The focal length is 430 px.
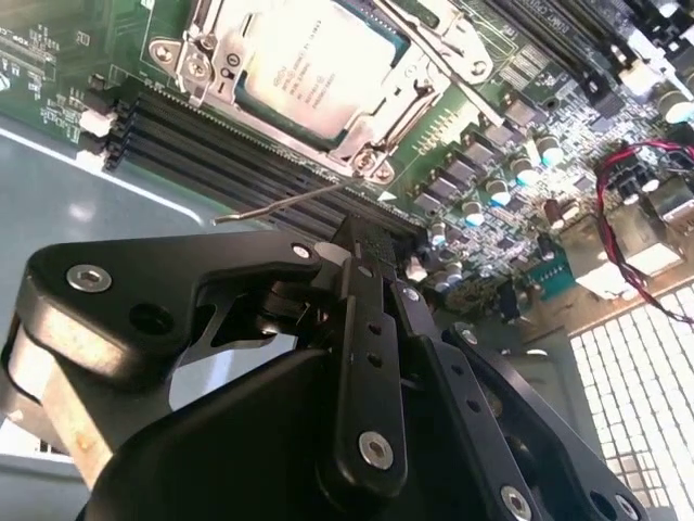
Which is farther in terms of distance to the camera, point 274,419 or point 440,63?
point 440,63

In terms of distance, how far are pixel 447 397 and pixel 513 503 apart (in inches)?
0.85

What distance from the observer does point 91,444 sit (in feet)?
0.199

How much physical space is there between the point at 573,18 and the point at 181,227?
0.168m

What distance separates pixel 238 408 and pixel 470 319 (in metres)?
0.220

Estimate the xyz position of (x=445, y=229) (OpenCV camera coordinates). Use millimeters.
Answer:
(47, -14, 206)

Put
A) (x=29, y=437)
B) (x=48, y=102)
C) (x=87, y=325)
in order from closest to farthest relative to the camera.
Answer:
(x=87, y=325), (x=29, y=437), (x=48, y=102)

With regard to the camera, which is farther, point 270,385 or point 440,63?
point 440,63

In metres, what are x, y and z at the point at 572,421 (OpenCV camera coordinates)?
(0.100, 0.072, 0.189)

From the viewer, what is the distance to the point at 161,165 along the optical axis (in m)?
0.184

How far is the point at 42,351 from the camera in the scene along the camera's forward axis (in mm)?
65

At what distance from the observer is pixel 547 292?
0.225 m

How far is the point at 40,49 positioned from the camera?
0.151m

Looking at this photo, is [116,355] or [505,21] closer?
[116,355]

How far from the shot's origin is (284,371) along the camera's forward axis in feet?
0.258

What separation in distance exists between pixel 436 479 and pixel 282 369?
0.106 feet

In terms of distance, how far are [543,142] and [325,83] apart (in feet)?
0.281

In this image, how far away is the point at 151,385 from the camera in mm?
68

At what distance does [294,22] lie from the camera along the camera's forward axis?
131mm

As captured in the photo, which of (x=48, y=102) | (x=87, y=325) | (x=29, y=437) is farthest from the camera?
(x=48, y=102)

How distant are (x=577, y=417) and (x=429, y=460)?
15.0cm

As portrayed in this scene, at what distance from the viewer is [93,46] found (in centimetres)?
14.8

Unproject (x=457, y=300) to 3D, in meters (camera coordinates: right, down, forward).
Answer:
(0.065, 0.024, 0.251)
